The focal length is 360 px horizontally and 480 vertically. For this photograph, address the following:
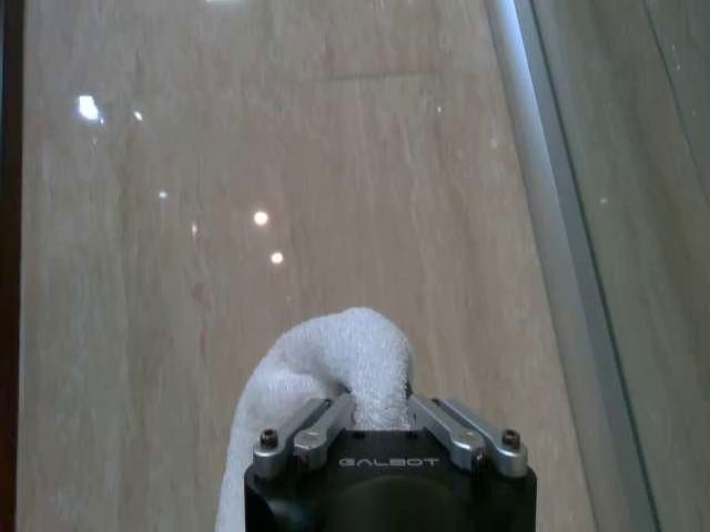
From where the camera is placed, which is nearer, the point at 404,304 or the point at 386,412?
the point at 386,412

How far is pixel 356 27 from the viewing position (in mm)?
419

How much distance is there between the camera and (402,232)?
383mm

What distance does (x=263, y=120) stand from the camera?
38.6cm

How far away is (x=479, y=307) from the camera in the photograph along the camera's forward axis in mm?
378

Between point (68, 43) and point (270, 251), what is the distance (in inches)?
10.52

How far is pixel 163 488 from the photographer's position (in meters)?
0.317

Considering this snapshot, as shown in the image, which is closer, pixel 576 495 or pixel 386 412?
pixel 386 412

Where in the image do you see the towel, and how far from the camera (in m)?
(332,366), 0.204 m

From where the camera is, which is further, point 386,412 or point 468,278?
point 468,278

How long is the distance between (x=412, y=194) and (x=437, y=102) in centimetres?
9.1

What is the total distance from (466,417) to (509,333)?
0.808 feet

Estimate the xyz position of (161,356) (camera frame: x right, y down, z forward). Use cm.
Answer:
(-18.4, 6.3, 33.4)

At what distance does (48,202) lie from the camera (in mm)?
347

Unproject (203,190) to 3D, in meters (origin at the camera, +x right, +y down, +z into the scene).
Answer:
(-0.158, -0.058, 0.365)

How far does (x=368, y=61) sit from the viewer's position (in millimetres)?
413

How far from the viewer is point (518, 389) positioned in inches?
14.37

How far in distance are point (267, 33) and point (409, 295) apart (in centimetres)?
26.8
